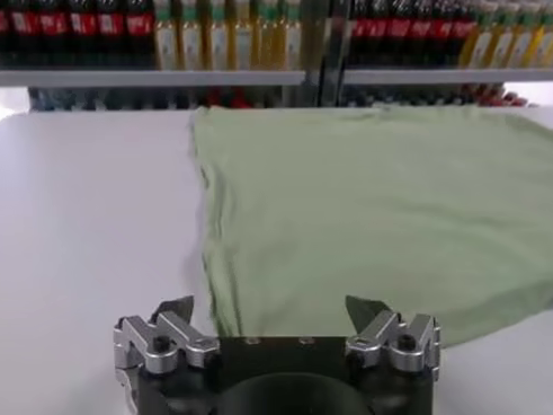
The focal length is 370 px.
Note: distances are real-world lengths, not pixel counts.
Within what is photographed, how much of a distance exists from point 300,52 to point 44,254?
38.22 inches

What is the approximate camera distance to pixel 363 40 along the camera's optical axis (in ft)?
3.691

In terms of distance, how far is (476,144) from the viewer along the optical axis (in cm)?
56.1

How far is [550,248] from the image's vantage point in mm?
366

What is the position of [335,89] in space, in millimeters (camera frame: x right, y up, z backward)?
(162, 331, -1066)

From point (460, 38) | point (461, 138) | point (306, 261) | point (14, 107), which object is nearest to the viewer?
point (306, 261)

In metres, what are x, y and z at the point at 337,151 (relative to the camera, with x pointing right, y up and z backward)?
(0.080, 0.074, -0.505)

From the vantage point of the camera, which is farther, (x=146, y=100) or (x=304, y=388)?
(x=146, y=100)

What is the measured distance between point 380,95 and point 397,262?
119.0 centimetres

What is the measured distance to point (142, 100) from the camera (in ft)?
4.044

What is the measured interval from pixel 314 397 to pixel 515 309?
232 mm

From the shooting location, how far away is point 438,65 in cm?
122.8

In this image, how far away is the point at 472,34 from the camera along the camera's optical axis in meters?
1.201

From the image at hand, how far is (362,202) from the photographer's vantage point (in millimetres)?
406

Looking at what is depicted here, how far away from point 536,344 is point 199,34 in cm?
100.9

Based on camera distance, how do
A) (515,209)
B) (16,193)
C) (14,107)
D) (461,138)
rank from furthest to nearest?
(14,107), (461,138), (515,209), (16,193)

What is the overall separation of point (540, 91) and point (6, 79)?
222.8 centimetres

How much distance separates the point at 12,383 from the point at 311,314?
19.4 centimetres

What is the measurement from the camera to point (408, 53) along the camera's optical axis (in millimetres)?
1188

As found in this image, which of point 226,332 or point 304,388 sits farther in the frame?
point 226,332

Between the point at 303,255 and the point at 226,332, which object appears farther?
the point at 303,255

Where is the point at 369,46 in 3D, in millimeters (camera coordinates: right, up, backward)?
(278, 481, -1144)

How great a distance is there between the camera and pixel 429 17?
1136 mm
